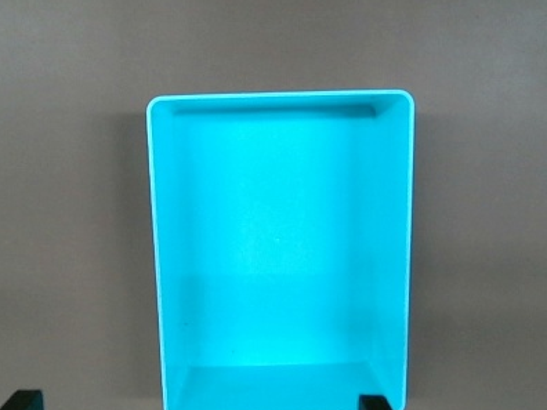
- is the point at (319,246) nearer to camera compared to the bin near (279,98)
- nope
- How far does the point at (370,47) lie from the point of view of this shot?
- about 0.580 m
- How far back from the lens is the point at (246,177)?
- about 0.591 m
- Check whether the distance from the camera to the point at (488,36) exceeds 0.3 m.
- yep
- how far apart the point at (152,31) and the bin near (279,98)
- about 0.171 m
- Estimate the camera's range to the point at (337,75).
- about 0.582 m
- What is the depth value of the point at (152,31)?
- about 0.562 m
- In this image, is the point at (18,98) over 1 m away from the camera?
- nope
